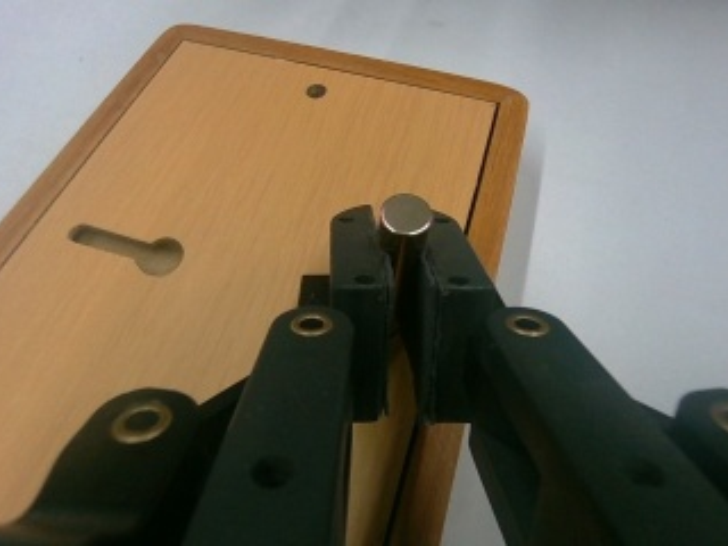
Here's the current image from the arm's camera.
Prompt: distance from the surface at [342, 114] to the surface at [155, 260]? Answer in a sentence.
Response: The surface at [342, 114] and the surface at [155, 260] are 2.7 inches apart.

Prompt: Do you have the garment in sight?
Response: No

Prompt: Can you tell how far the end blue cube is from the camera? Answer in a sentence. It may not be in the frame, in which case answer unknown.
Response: unknown

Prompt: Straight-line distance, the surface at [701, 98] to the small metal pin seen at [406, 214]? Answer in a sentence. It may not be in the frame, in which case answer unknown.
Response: The vector from the surface at [701, 98] to the small metal pin seen at [406, 214] has a length of 5.9 inches.

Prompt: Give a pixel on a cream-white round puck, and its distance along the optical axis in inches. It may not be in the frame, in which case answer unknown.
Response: unknown

